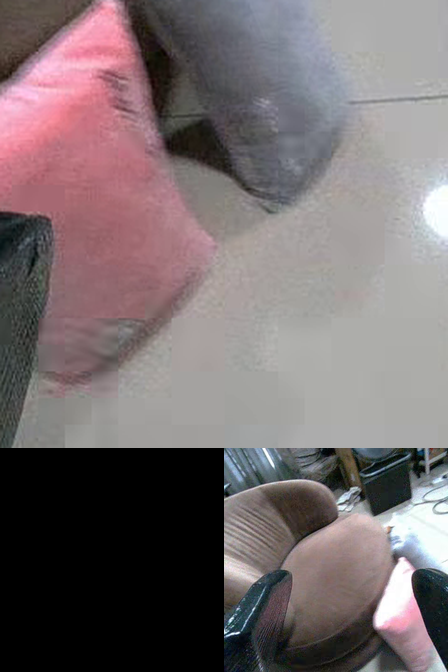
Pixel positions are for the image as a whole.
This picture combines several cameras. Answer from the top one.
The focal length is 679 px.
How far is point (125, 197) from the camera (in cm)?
68.7
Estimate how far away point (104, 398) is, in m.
0.80
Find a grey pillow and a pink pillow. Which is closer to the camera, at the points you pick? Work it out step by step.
Grey pillow: at (252, 60), depth ≈ 80.8 cm
Pink pillow: at (65, 187), depth ≈ 62.7 cm
Comparison: 62.7 < 80.8
Closer to the camera: pink pillow
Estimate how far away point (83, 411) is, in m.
0.80
